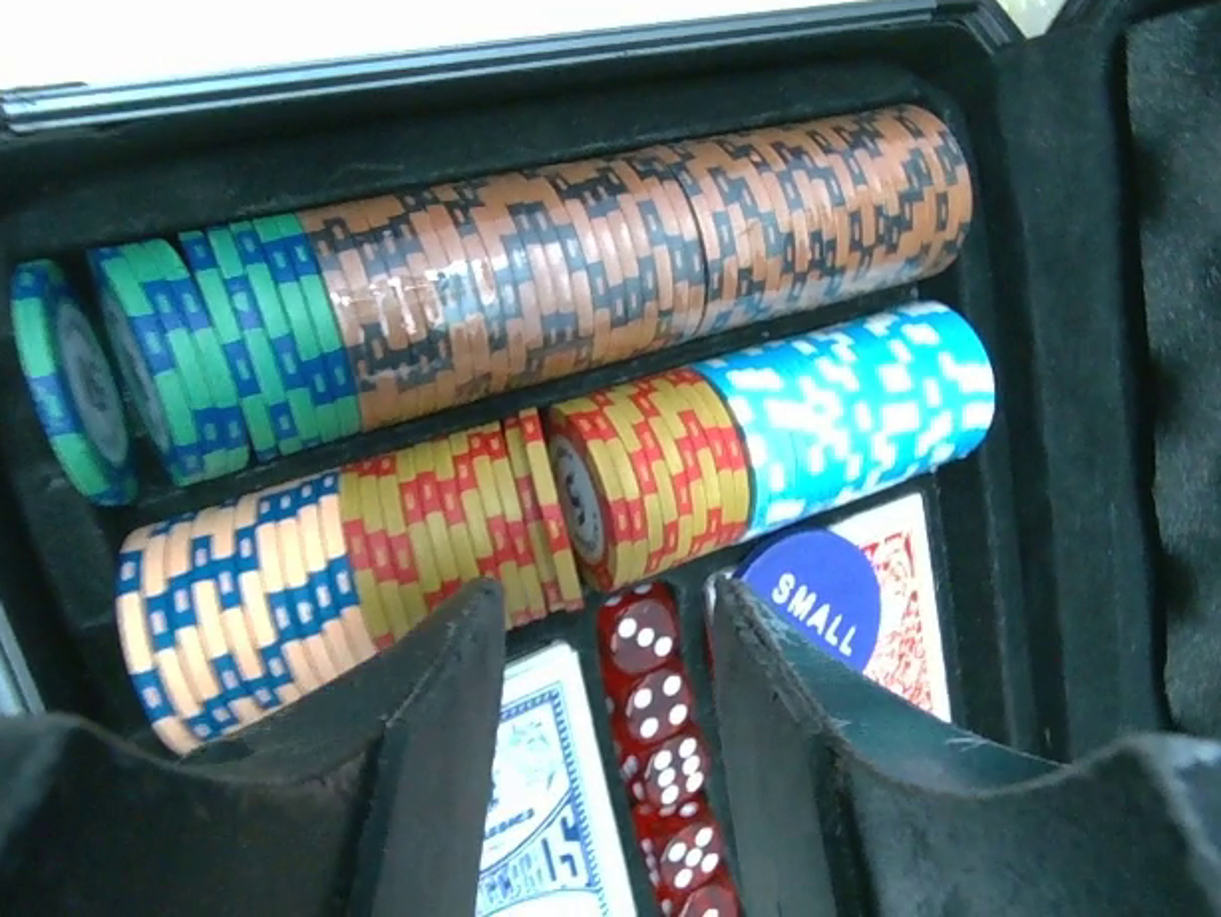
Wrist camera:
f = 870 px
**Question:** Actual length of the disc at pixel <62, 361>, please.
**Answer:** About 1.4 inches, I think.

**Question:** How wide is the disc at pixel <62, 361> where the fingers would close on it?
**Answer:** 0.5 inches or so.

